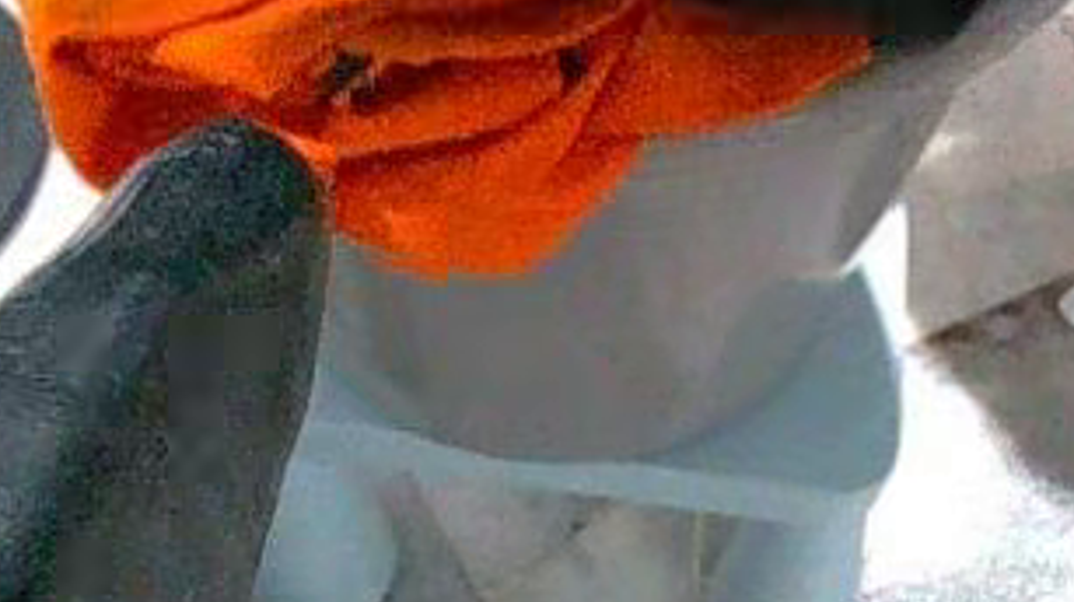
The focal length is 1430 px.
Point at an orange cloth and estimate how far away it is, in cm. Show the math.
Location: (442, 19)
Edges: (58, 139), (706, 5)
Apparent span = sqrt((706 - 58)^2 + (139 - 5)^2) = 662 px
Real span ≈ 11.7 cm
Distance from the camera = focal length * real span / apparent span = 1430 * 11.7 / 662 = 25.3 cm
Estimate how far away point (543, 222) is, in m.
0.275
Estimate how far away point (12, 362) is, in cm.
6.9
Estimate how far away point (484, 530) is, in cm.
82.8
